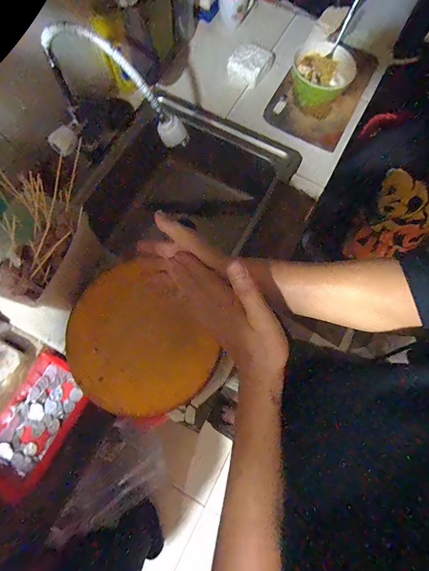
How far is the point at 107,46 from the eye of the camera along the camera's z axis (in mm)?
443

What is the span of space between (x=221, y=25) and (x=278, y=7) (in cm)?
33.4

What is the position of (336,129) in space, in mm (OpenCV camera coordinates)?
(302, -386, 739)

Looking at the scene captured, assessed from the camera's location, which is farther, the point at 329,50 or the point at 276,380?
the point at 329,50

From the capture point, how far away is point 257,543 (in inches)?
10.05

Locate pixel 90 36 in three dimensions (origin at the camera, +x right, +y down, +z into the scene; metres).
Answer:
(-0.180, -0.361, 0.433)

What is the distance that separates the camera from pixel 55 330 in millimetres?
594

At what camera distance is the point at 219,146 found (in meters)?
0.75

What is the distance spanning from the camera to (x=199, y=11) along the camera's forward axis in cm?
79.3

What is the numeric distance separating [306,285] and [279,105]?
605mm

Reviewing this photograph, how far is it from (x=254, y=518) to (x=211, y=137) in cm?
74.9

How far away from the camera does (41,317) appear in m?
0.60

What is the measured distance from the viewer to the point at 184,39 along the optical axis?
806 mm

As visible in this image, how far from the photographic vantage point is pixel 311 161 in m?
0.72

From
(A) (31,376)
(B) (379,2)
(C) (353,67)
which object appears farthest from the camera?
(B) (379,2)

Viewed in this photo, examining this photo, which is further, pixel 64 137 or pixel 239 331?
pixel 64 137

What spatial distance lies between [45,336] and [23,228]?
0.689ft

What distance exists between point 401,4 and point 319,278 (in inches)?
59.93

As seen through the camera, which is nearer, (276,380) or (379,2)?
(276,380)

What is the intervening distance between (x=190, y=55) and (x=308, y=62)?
1.095ft

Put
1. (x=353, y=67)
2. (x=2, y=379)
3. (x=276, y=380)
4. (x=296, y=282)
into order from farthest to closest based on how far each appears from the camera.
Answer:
(x=353, y=67), (x=2, y=379), (x=296, y=282), (x=276, y=380)

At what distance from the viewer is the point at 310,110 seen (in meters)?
0.73

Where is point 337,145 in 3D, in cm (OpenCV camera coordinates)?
(30.2, -34.5, 73.6)
